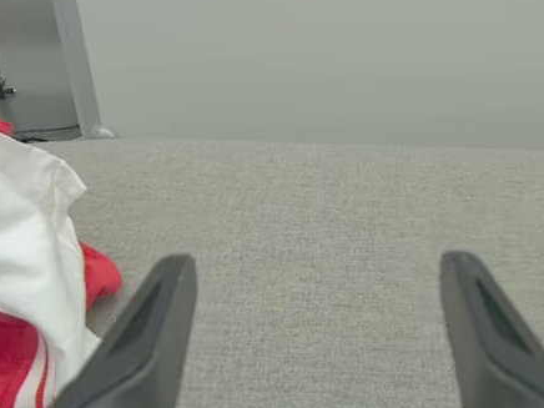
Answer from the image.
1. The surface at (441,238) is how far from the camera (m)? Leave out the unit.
0.325
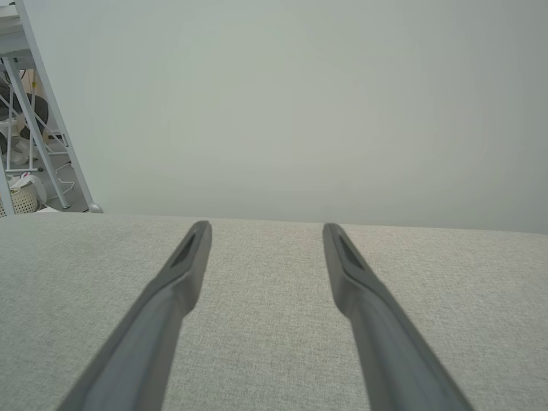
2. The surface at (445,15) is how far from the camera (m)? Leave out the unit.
0.413
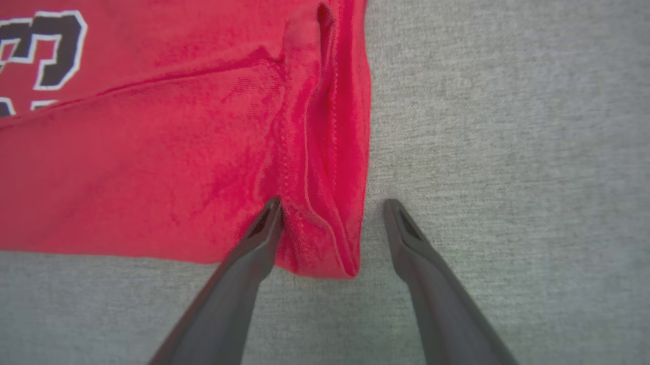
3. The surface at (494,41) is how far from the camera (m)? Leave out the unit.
0.090
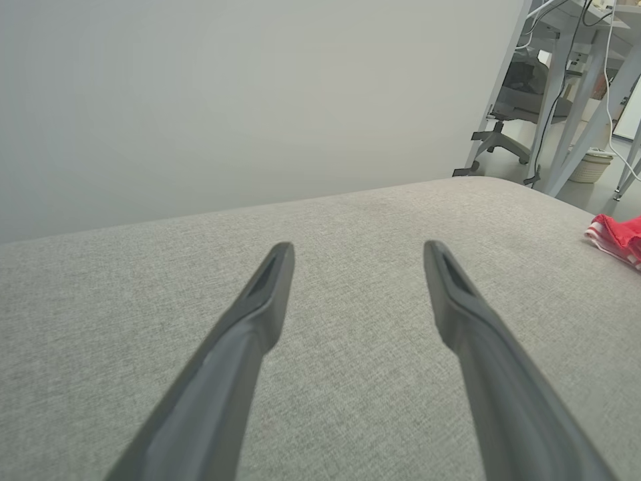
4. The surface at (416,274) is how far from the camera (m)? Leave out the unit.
0.240
